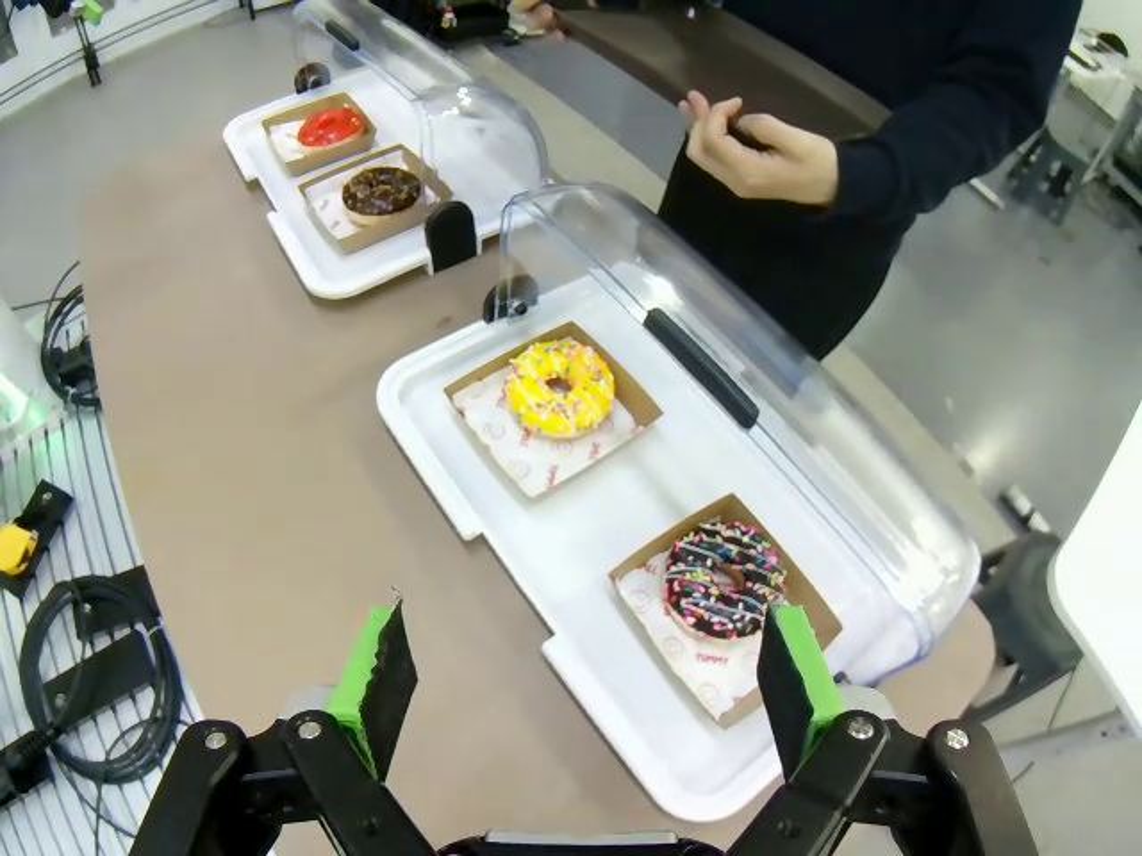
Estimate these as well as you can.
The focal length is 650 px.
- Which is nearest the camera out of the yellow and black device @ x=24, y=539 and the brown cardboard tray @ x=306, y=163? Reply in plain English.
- The yellow and black device is closest.
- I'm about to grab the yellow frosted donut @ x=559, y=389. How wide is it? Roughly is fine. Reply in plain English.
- My estimate is 94 mm.
